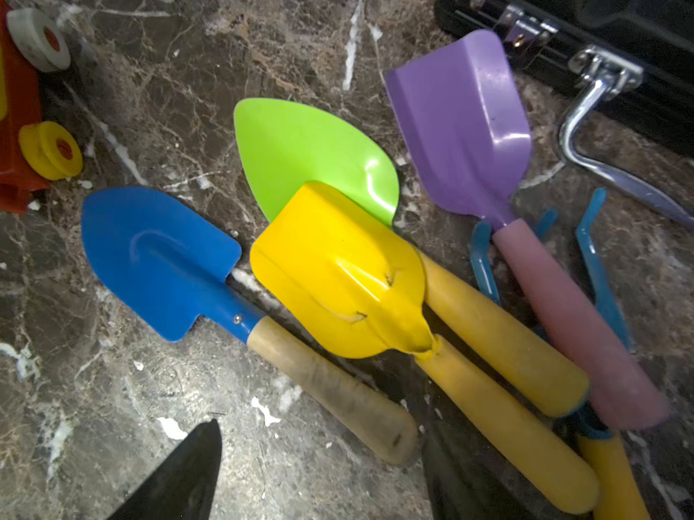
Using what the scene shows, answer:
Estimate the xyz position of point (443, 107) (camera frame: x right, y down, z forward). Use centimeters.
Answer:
(5.4, -8.1, 17.4)

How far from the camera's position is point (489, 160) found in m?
0.178

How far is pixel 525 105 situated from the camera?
0.194 m

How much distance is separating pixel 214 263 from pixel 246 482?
0.111 metres

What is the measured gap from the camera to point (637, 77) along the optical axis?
0.539 ft

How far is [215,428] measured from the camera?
88mm

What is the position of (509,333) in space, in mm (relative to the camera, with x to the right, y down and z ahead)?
(75, 32, 144)

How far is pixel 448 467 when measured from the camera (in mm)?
77

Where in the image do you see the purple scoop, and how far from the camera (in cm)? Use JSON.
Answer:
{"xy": [460, 125], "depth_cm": 17.6}

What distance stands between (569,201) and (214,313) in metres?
0.213

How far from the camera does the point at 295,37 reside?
184 millimetres

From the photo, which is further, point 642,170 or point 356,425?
point 642,170

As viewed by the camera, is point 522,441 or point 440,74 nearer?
point 522,441

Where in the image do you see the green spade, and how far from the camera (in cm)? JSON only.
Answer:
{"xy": [302, 152], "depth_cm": 16.2}

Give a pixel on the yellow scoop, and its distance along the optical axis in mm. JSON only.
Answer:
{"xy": [338, 270], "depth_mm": 143}

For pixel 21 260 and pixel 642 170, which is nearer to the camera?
pixel 21 260

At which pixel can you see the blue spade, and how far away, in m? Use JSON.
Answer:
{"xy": [158, 260], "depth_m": 0.151}

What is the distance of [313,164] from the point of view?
0.165 metres

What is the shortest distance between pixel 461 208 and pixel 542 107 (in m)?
0.086

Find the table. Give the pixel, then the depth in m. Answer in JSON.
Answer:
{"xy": [41, 360], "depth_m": 0.143}

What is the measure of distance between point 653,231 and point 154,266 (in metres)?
0.290

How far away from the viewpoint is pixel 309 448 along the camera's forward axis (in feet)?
0.504
